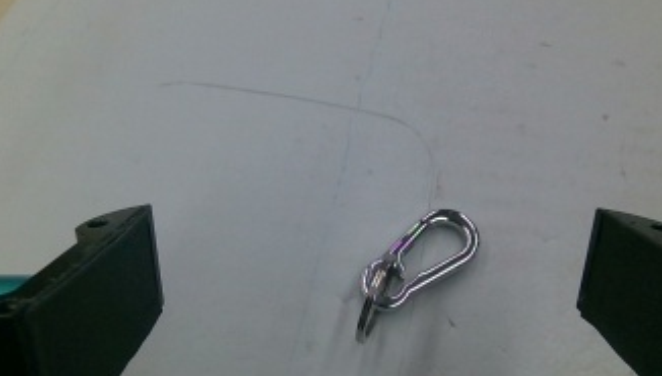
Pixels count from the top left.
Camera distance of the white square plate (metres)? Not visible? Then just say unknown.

unknown

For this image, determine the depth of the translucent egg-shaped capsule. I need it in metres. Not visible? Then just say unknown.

unknown

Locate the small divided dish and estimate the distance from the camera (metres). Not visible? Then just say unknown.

unknown

Depth to the carabiner, please. I need it in metres. Not visible? Then just say unknown.

0.161

I want to know how far the surface at (618, 25) is from the camera. I need it in metres.

0.210

